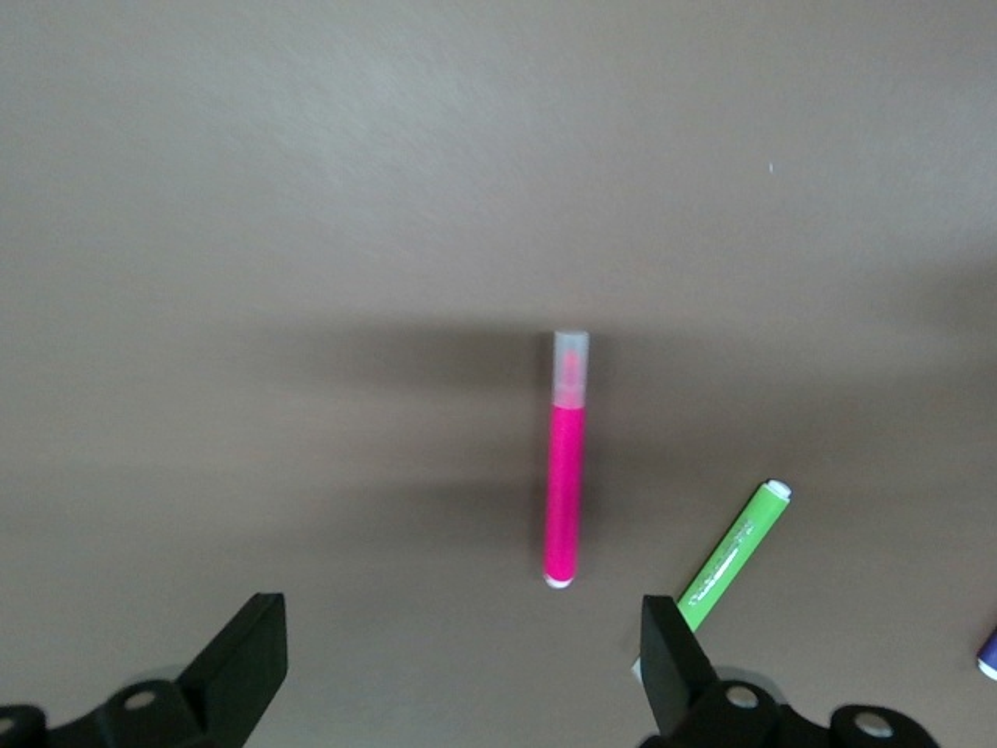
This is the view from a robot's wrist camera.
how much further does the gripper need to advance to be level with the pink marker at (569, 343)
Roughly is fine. 5 in
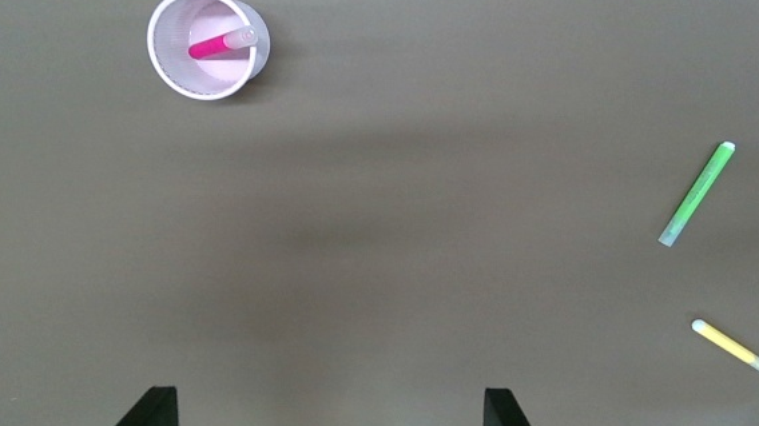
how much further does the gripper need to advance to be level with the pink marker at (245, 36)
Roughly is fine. 11 in
